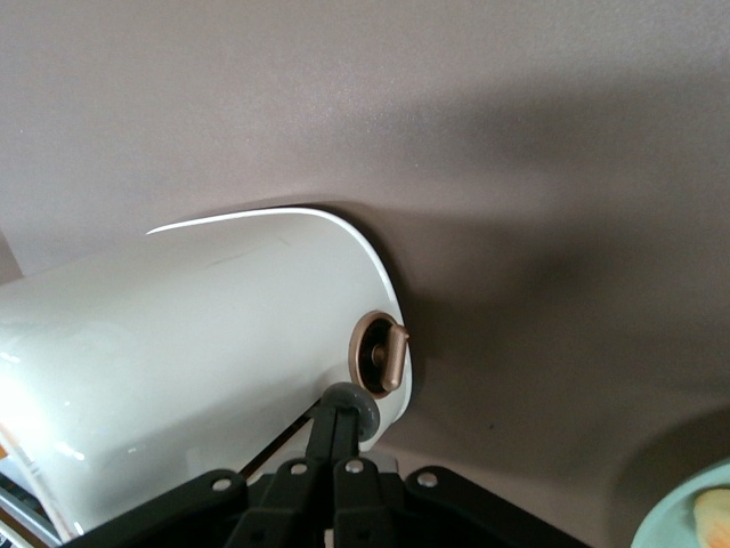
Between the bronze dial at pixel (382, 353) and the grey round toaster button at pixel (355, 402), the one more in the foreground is the grey round toaster button.
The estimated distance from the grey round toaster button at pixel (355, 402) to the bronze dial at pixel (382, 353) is 1.8 in.
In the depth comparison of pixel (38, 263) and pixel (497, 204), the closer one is pixel (497, 204).
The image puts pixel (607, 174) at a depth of 6.5 in.
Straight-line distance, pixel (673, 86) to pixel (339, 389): 6.1 in.
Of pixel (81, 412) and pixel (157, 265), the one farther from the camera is pixel (157, 265).
